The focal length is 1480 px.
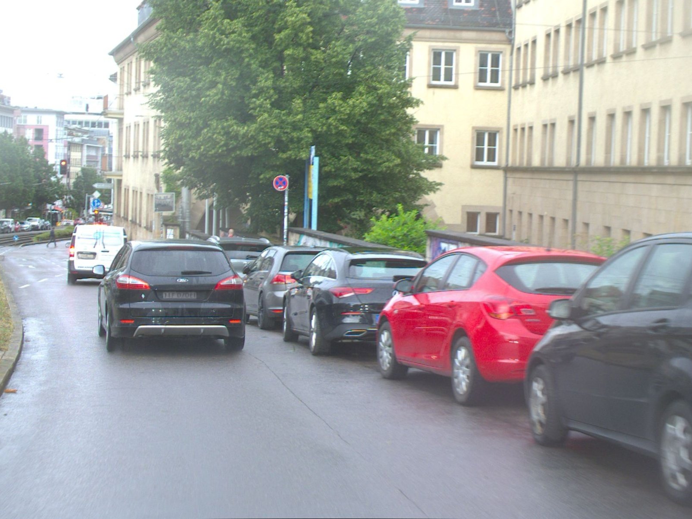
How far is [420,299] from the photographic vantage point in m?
15.5

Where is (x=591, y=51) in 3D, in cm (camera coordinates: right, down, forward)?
(959, -806, 5796)

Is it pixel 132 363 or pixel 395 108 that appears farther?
pixel 395 108

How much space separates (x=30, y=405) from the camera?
44.2ft

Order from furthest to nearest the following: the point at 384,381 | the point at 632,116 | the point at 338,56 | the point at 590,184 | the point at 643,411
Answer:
the point at 590,184
the point at 632,116
the point at 338,56
the point at 384,381
the point at 643,411

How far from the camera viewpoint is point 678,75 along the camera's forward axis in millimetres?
44506

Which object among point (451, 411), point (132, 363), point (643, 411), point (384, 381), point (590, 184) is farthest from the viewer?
point (590, 184)

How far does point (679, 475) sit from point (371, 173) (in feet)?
125

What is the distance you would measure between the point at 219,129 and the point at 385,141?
5725 mm

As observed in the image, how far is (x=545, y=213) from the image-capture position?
66991 millimetres

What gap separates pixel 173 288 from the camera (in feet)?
59.6

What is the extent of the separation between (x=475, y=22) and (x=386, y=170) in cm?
2669

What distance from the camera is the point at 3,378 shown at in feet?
48.7

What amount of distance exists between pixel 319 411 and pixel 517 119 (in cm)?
6068

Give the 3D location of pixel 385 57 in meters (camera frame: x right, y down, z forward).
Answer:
(1.27, -6.46, 47.65)

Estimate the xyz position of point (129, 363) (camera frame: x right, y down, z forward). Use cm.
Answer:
(-267, 127, 1819)

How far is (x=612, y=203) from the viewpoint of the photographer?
5268cm

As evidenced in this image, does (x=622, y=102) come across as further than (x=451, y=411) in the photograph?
Yes

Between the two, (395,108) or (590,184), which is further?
(590,184)

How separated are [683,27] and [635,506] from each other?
3843cm

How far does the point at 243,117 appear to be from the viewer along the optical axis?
4516 centimetres

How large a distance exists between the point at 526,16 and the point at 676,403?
6504cm

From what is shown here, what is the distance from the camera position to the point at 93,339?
21.5 m
